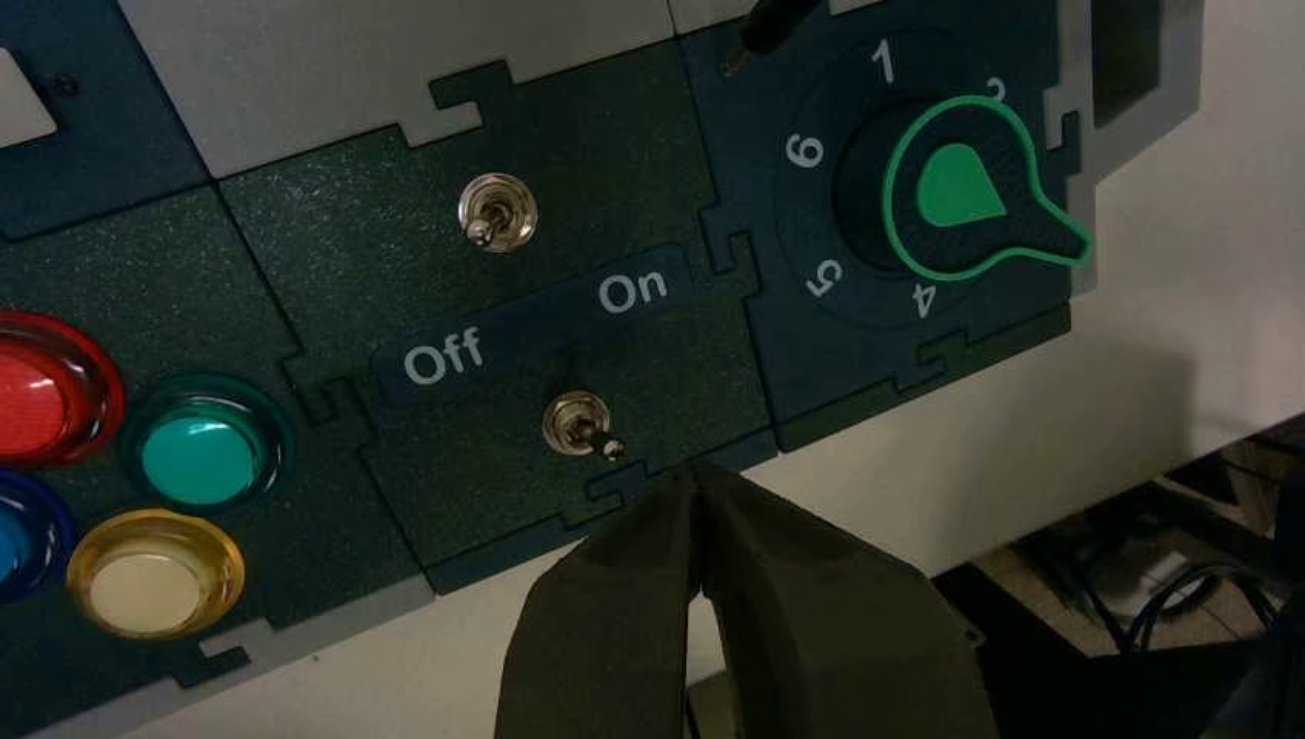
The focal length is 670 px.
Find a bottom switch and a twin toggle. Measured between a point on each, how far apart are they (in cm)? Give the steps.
Bottom switch: pixel (576, 428), depth: about 16.2 cm
Twin toggle: pixel (496, 211), depth: about 14.7 cm
Difference in the image plane: about 5.2 cm
Depth difference = 16.2 - 14.7 = 1.5 cm
Distance = sqrt(difference in the image plane^2 + depth difference^2) = sqrt(5.2^2 + 1.5^2) = 5.4 cm
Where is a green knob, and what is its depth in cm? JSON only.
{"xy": [962, 187], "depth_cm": 15.2}
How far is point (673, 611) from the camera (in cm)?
7.8
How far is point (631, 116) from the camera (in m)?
0.149
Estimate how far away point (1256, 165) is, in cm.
31.0
